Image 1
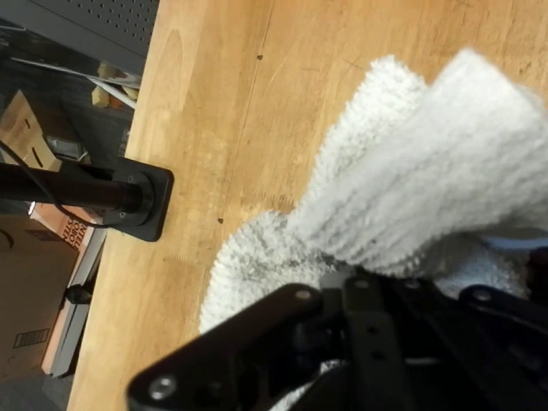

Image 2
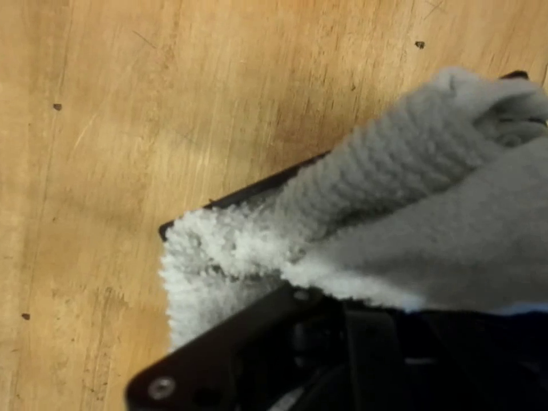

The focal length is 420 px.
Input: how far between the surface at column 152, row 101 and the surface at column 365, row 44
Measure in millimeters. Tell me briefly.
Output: roughly 146 millimeters
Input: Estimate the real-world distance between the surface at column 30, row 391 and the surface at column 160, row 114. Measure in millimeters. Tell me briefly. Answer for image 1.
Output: About 2154 millimeters apart.
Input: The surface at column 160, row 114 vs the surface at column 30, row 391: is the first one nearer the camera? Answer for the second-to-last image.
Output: Yep.
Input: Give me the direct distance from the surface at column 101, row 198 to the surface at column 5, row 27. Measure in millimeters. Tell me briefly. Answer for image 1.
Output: The distance is about 889 millimeters.
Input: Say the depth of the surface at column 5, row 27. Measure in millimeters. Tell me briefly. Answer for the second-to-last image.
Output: About 1024 millimeters.
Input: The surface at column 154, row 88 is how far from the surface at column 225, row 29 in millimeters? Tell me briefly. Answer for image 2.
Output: I get 62 millimeters.
